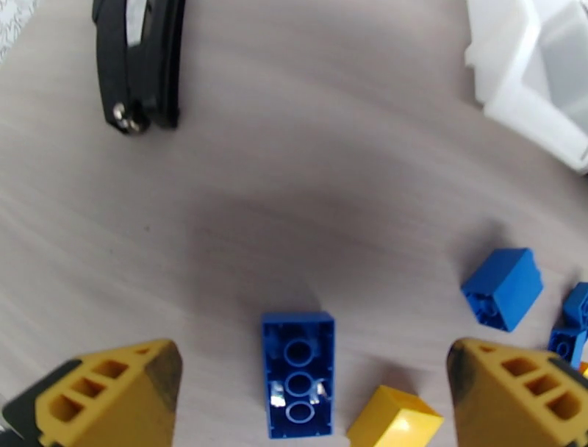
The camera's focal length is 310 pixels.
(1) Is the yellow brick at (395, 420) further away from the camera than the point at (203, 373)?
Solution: Nope.
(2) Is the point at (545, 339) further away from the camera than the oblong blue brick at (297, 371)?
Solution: Yep.
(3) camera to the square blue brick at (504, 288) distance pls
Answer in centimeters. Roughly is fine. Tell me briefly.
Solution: 13 centimeters.
